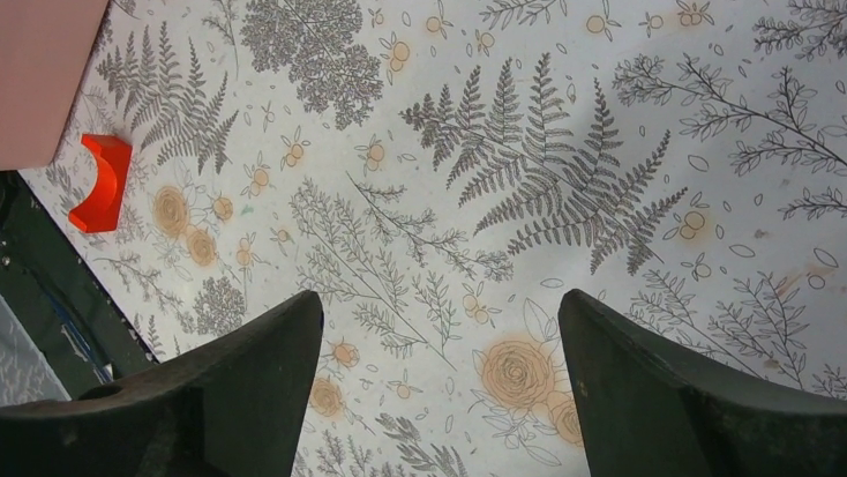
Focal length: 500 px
The pink tray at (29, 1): how far in front of the fingers, along the direction the hand points (cm)? Number only.
=> 26.6
For the next grasp on the pink tray, shift left or shift right?
=> left
